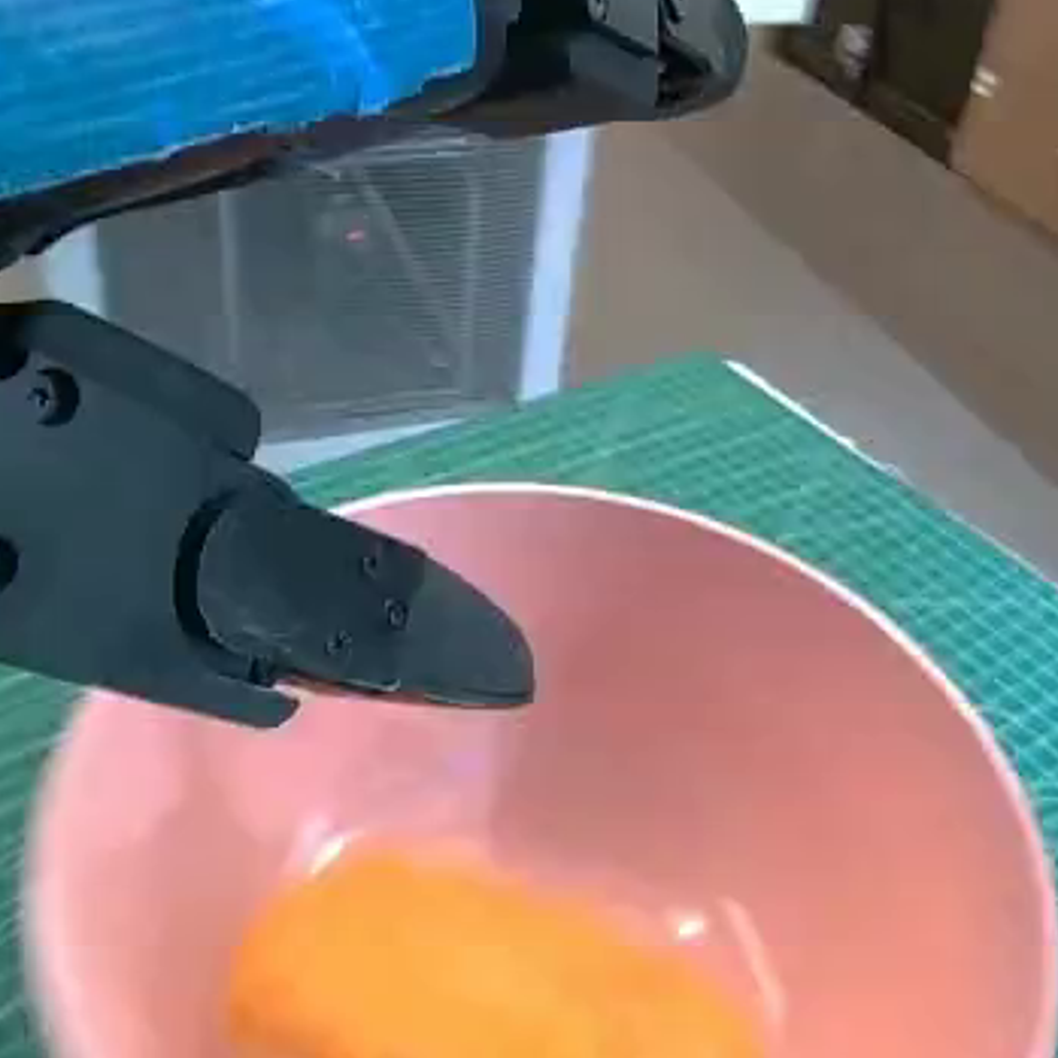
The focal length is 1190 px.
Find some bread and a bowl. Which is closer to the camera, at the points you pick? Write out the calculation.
Bread: at (495, 1004), depth ≈ 23.9 cm
Bowl: at (874, 780), depth ≈ 27.2 cm
Compare the depths: 23.9 < 27.2
Answer: bread
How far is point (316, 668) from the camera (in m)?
0.109
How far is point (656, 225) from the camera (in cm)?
233.6
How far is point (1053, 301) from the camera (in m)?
2.215
